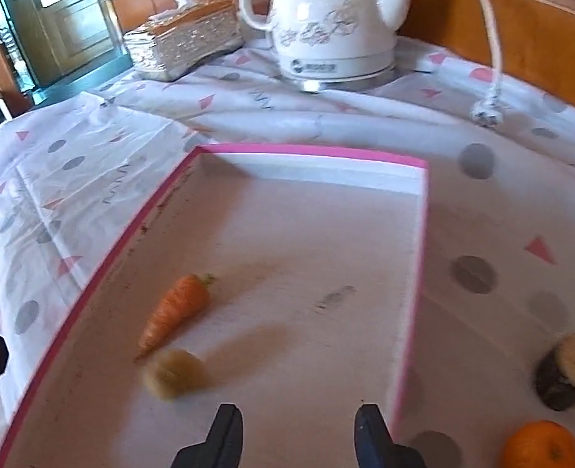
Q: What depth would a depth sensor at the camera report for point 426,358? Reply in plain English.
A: I'd estimate 186 millimeters.
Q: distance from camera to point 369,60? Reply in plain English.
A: Close to 415 millimeters.
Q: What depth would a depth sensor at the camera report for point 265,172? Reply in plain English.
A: 311 millimeters.
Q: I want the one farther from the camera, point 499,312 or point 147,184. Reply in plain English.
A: Point 147,184 is the farther one.
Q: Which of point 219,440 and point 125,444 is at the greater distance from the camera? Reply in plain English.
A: That would be point 125,444.
